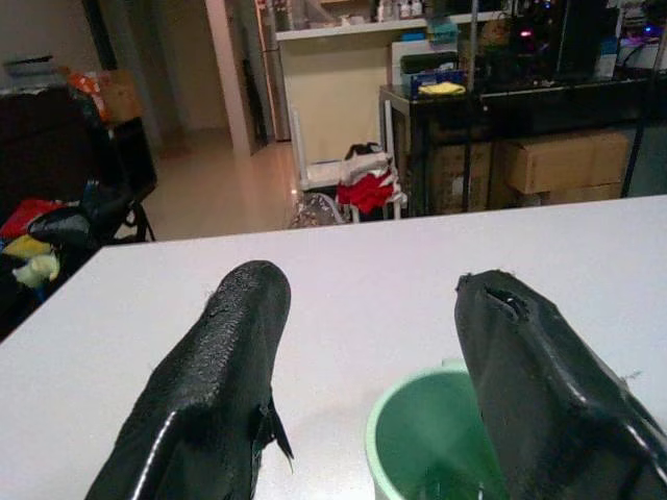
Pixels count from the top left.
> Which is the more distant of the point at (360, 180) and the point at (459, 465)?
point at (360, 180)
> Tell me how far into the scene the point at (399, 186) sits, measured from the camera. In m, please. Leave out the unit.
1.746
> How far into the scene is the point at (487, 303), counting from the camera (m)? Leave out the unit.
0.082
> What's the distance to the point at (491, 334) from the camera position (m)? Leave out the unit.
0.081
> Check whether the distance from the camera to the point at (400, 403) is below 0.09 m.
No.
